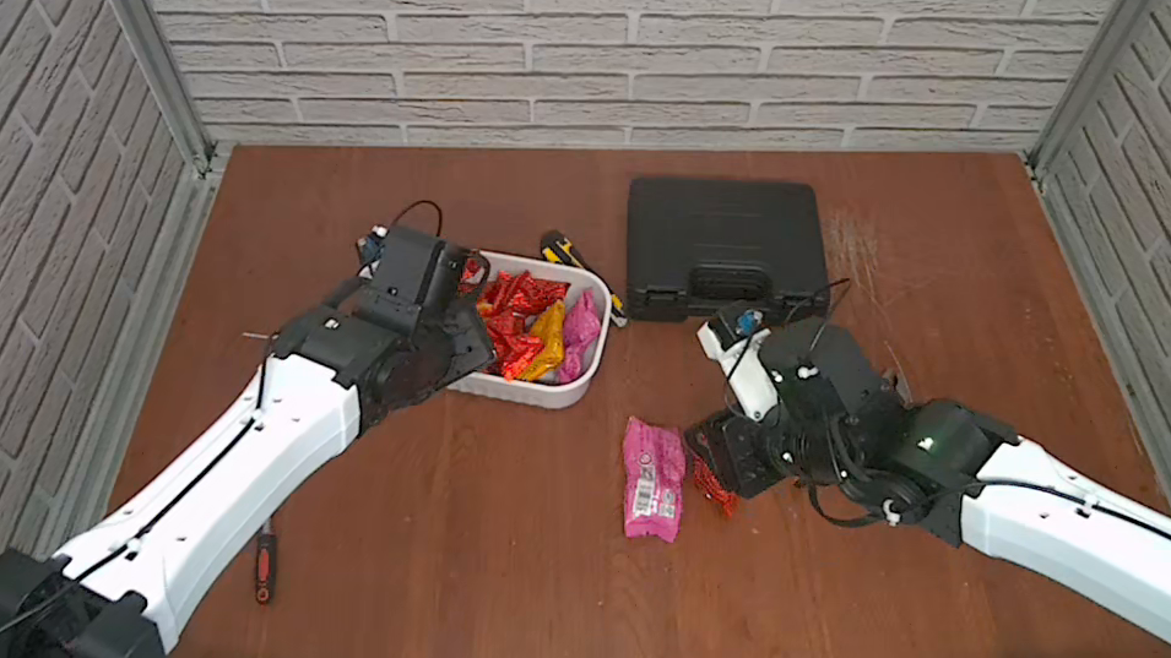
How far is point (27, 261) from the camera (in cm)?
88.8
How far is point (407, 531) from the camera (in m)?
0.905
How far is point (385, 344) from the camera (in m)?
0.586
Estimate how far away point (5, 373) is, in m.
0.856
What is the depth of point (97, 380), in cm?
103.6
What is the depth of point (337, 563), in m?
0.875
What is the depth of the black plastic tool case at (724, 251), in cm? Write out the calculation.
Edges: (625, 251), (823, 251)
Real size ~ 23.7 cm
Apparent size = 823 - 625 = 198 px
Focal length ~ 890 px
Depth = focal length * real size / apparent size = 890 * 23.7 / 198 = 106.5 cm
